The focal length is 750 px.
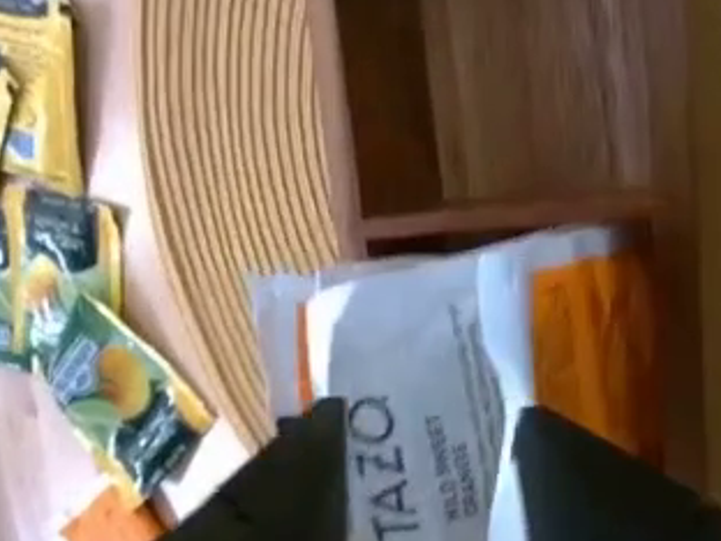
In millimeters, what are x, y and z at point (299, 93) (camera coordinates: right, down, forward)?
(-19, -54, 235)

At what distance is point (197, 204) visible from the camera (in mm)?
268

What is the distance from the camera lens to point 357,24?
6.80 inches

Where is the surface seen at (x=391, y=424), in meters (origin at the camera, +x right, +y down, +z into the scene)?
(0.005, 0.025, 0.119)

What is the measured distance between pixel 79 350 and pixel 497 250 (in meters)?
0.23

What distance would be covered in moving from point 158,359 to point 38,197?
8.7cm

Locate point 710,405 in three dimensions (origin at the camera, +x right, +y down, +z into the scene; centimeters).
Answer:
(6.5, 2.5, 13.7)

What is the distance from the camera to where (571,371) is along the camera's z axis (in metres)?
0.12

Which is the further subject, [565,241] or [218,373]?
[218,373]

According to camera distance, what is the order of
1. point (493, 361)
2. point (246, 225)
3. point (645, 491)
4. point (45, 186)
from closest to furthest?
point (645, 491), point (493, 361), point (246, 225), point (45, 186)

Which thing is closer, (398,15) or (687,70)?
(687,70)

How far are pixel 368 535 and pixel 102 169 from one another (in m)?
0.22

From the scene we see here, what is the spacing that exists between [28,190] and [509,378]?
26.6 cm

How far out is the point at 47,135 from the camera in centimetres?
29.8

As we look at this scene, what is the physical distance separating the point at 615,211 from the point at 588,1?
0.232ft

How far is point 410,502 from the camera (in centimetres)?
12.0

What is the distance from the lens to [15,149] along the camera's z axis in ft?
1.02

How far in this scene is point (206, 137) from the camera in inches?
10.22

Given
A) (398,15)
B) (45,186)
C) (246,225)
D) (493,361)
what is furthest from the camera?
(45,186)

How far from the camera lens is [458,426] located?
0.12 m

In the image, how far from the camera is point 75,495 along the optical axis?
13.81 inches

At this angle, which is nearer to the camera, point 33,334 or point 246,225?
point 246,225

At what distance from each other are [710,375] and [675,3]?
68mm
